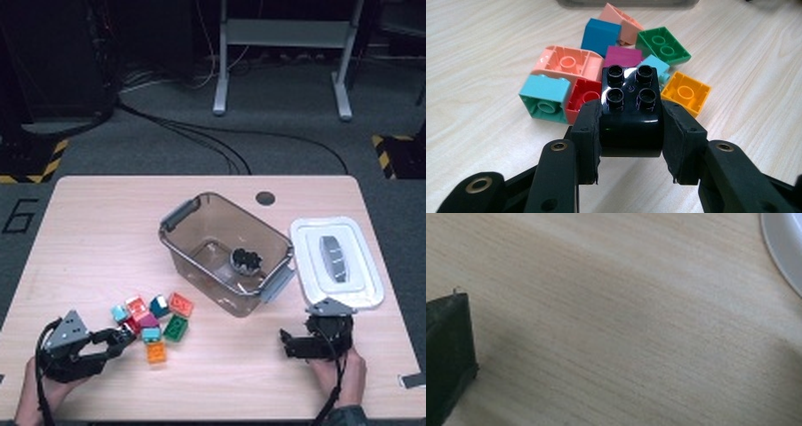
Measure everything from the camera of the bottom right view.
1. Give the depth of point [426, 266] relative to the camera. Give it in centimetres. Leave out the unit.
11
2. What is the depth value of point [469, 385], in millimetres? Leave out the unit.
98
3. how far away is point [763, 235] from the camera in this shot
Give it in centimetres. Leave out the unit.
12
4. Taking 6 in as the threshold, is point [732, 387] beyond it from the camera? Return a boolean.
False
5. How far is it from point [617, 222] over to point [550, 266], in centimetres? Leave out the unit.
3
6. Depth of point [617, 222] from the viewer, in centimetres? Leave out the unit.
12
